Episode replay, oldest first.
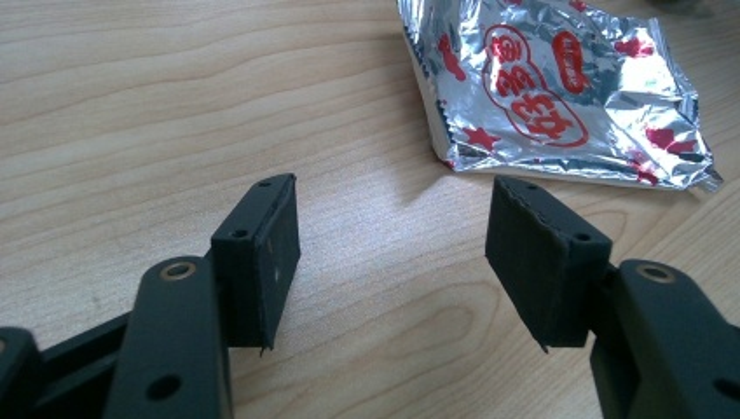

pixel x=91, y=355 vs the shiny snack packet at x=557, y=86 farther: the shiny snack packet at x=557, y=86
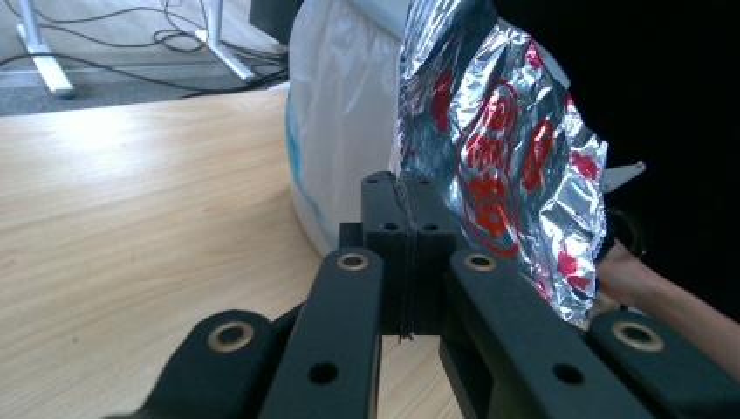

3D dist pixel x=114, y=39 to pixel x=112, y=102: 20.8 inches
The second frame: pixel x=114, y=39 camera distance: 67.3 inches
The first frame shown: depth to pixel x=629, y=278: 2.6 inches
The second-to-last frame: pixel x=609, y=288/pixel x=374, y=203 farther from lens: pixel x=374, y=203
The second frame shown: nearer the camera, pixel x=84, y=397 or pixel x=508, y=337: pixel x=508, y=337
